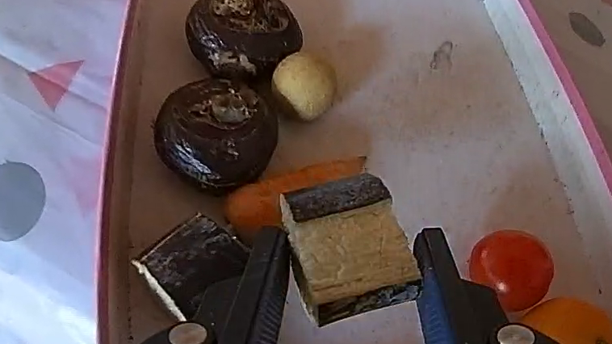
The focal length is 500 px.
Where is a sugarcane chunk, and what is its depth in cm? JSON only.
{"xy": [353, 259], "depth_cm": 10.0}
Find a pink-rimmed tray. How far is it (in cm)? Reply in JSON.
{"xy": [555, 69], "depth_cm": 21.6}
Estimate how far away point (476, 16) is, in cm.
26.4
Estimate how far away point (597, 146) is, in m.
0.191
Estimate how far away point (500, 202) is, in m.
0.196
